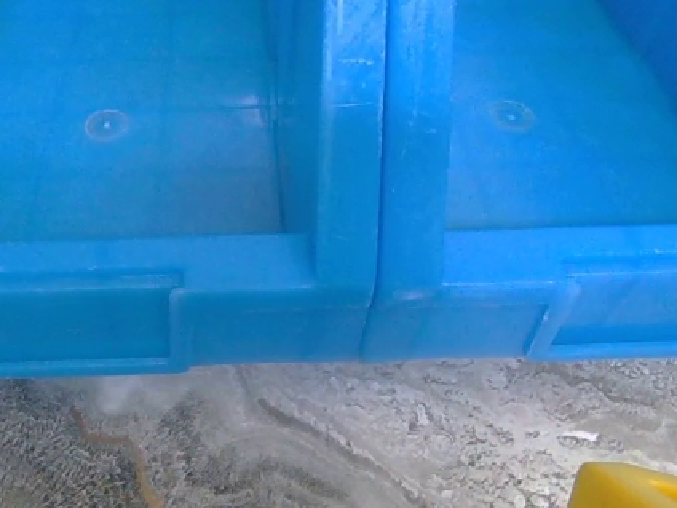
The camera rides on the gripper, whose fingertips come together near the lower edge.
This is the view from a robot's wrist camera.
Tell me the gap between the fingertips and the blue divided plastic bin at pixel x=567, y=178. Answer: ~178 mm
